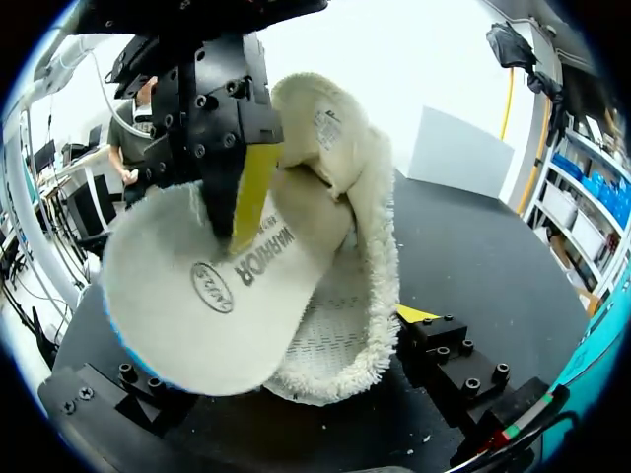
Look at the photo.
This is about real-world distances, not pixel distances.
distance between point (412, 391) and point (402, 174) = 362 mm
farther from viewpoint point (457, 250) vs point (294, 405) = Point (457, 250)
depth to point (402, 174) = 363 mm
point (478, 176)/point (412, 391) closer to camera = Point (412, 391)
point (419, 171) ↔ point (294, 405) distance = 387 mm
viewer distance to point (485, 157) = 308 mm
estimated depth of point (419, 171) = 341 mm
